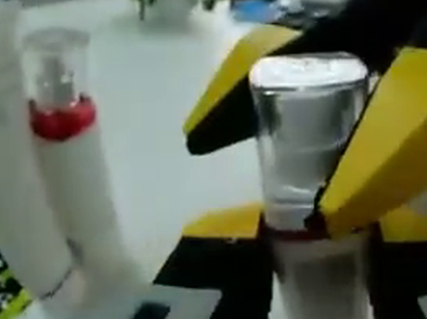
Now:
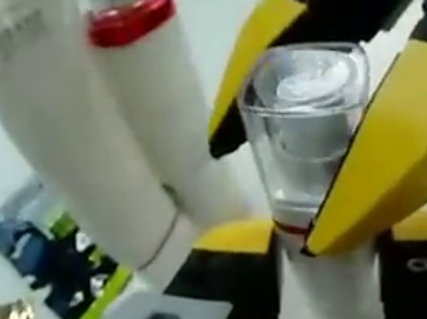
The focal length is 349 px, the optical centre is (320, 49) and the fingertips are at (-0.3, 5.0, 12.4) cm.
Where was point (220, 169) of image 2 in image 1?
[114, 235]
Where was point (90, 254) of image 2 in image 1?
out of view
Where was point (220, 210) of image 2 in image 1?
[109, 267]
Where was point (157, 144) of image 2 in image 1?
[68, 211]
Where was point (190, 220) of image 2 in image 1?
[83, 270]
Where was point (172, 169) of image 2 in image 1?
[76, 230]
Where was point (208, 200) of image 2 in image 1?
[101, 257]
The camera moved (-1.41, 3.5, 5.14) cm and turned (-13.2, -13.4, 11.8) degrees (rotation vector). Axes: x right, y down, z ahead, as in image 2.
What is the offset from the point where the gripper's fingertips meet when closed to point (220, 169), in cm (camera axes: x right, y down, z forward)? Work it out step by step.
Same point in image 1: (114, 235)
Lens distortion: too large to triangulate
Estimated depth ≈ 17.0 cm
Right of the camera ≈ -5.2 cm
Down from the camera ≈ 6.2 cm
From the fingertips = (right, down, depth) − fingertips = (-5.2, 6.2, 17.0) − (-0.3, 5.0, 12.4) = (-4.9, 1.2, 4.6) cm
Between the fingers? no
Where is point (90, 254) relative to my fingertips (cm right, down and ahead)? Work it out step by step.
Same point in image 1: out of view, so can't triangulate
Estimated depth ≈ 14.8 cm
Right of the camera ≈ -13.7 cm
Down from the camera ≈ 12.2 cm
From the fingertips = (right, down, depth) − fingertips = (-13.7, 12.2, 14.8) − (-0.3, 5.0, 12.4) = (-13.4, 7.2, 2.4) cm
Between the fingers? no
